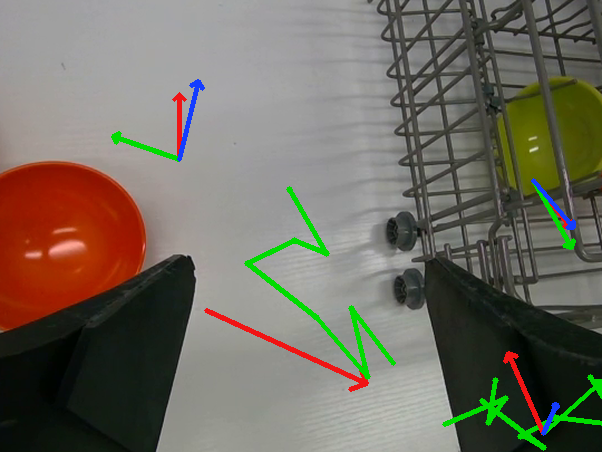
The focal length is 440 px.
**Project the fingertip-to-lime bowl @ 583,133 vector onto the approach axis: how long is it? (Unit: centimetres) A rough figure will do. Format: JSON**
{"value_cm": 21}

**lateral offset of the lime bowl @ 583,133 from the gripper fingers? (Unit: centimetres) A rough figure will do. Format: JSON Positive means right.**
{"right_cm": 23}

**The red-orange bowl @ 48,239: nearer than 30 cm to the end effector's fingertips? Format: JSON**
{"value": true}

